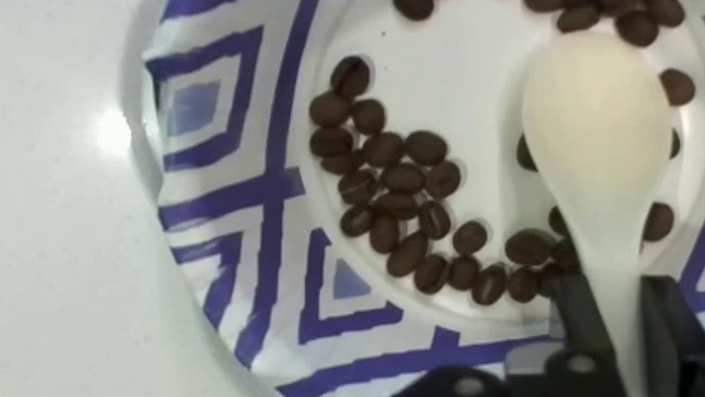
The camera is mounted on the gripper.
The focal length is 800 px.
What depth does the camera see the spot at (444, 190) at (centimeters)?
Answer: 19.8 centimeters
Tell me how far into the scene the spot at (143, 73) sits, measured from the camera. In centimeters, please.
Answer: 21.2 centimeters
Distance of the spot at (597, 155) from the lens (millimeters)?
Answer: 175 millimeters
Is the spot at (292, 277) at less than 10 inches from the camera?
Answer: Yep
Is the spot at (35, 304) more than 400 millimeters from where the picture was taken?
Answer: Nope
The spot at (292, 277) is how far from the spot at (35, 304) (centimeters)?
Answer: 7.4 centimeters
